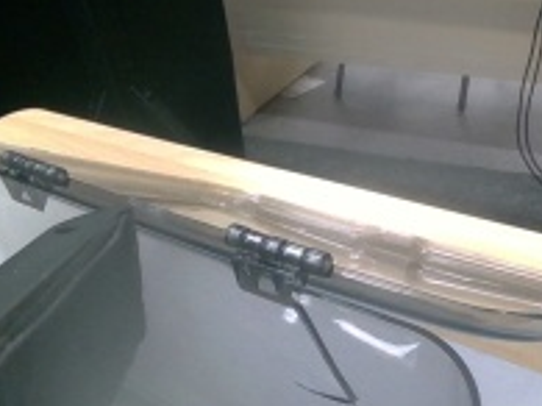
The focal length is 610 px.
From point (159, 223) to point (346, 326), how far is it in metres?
0.06

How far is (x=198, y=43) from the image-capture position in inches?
52.09

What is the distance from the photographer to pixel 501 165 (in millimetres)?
1467

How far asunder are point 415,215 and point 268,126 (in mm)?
1591

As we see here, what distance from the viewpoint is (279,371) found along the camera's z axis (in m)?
0.18

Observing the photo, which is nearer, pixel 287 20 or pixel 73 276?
pixel 73 276

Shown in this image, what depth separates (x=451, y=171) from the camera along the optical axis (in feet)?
4.92

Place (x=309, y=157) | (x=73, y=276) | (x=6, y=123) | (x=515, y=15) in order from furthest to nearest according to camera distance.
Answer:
(x=309, y=157) → (x=515, y=15) → (x=6, y=123) → (x=73, y=276)

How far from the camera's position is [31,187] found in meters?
0.21

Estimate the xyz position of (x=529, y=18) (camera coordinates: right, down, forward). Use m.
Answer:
(0.536, -0.386, 1.185)

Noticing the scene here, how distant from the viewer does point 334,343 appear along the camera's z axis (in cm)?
15.2

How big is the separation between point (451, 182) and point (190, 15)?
2.366 feet

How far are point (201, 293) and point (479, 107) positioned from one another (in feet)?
5.54

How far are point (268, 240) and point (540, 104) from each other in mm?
1701

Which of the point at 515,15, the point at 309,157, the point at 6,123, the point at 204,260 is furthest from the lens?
the point at 309,157

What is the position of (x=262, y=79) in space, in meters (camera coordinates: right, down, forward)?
(-0.022, -0.407, 2.001)

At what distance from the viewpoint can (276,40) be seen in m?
1.62

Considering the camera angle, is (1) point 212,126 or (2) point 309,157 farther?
(2) point 309,157

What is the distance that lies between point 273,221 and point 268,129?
5.088ft

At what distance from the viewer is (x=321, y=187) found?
38.5cm

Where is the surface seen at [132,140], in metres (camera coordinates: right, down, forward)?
(-0.106, -0.049, 0.490)

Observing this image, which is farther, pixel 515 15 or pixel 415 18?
pixel 415 18

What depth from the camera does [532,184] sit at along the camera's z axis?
137.8cm
